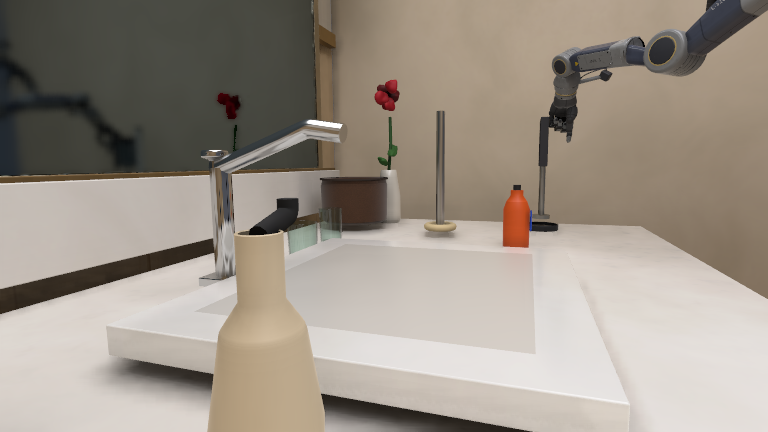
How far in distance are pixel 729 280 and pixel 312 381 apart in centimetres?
89.5

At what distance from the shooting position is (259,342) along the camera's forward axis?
19.9 centimetres

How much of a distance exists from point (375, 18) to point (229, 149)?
1.052 m

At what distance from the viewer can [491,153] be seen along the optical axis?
6.065 ft

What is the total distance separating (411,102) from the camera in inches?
76.17

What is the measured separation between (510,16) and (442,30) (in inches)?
11.23

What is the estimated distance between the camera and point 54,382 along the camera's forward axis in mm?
445

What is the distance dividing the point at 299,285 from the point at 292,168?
108.9 cm

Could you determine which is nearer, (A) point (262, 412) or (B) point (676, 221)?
(A) point (262, 412)

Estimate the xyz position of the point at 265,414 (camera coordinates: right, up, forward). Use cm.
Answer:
(-5.5, -9.2, 19.8)

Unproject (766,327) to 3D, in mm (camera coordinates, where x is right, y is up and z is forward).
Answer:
(514, -150, 570)

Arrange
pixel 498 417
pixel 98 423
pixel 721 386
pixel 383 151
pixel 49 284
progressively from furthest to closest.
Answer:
pixel 383 151 → pixel 49 284 → pixel 721 386 → pixel 98 423 → pixel 498 417

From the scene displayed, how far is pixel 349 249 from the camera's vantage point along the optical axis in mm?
847

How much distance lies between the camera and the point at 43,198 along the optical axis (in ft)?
2.301

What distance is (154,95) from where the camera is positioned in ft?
3.362

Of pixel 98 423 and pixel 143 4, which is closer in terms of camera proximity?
pixel 98 423

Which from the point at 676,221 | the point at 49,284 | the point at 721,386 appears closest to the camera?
the point at 721,386

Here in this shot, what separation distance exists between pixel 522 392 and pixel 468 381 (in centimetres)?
4.0

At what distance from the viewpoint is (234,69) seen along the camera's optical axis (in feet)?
4.257

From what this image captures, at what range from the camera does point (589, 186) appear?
1740 millimetres

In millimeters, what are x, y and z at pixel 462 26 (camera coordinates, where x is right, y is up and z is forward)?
(337, 814, 1825)

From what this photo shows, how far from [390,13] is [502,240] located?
4.076 feet

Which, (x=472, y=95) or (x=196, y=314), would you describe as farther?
(x=472, y=95)
